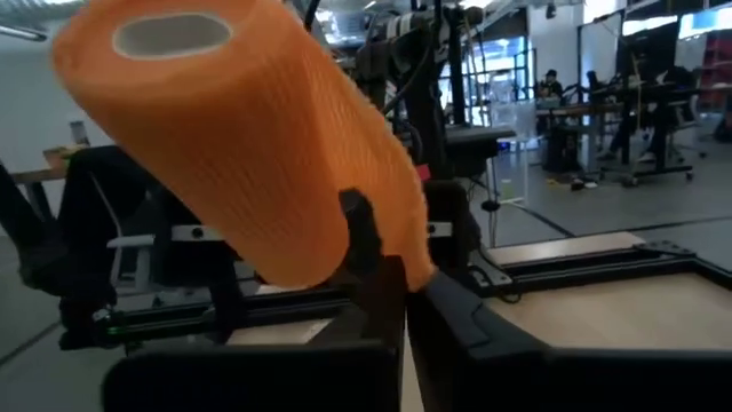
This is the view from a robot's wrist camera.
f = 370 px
Depth comparison between the point at <2, 301> and the point at <436, 90>: which is farther?
=> the point at <2, 301>
Where in the image can you see the open white core?
=> <172, 32>
How far off is the point at <710, 164> from whoever took this picture? [feet] No need to be exact.
=> 13 feet
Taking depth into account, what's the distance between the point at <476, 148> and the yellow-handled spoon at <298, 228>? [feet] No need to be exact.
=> I don't see any yellow-handled spoon in this image.
